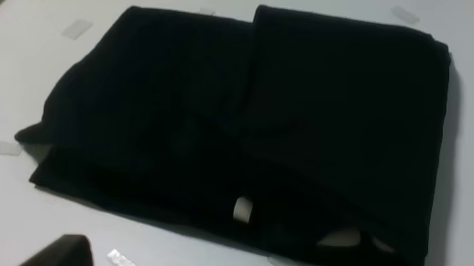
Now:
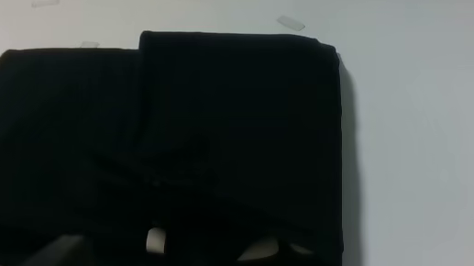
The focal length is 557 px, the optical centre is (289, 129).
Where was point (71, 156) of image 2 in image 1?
[176, 115]
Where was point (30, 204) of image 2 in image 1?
[134, 153]
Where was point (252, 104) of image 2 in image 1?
[355, 91]
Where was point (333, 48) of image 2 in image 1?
[446, 46]
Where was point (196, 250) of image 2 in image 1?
[280, 226]
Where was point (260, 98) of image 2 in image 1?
[364, 87]
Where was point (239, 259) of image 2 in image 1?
[320, 242]
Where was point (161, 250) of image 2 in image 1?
[246, 220]
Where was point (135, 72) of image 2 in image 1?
[245, 44]
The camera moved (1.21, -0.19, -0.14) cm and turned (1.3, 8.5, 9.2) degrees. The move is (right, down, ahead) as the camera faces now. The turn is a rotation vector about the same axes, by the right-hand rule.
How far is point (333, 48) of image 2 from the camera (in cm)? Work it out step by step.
Same point in image 1: (446, 46)
Lens distortion: small
With the camera's turn undone = (446, 46) rotated by (-1.3, -8.5, -9.2) degrees = (346, 44)
Shift in x = 346 - 333 = 13 px
Pixels from centre = 346 - 289 = 57 px
Depth = (focal length * move right - pixels from centre * move ahead) / shift = (557 * 1.21 - 57 * (-0.14)) / 13 = (673.97 - (-7.98)) / 13 = 681.95 / 13 = 52.5 cm
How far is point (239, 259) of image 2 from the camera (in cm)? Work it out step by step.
Same point in image 1: (320, 242)
Lens distortion: small
With the camera's turn undone = (320, 242) rotated by (-1.3, -8.5, -9.2) degrees = (256, 255)
Shift in x = 256 - 239 = 17 px
Pixels from centre = 256 - 289 = -33 px
Depth = (focal length * move right - pixels from centre * move ahead) / shift = (557 * 1.21 - (-33) * (-0.14)) / 17 = (673.97 - 4.62) / 17 = 669.35 / 17 = 39.4 cm
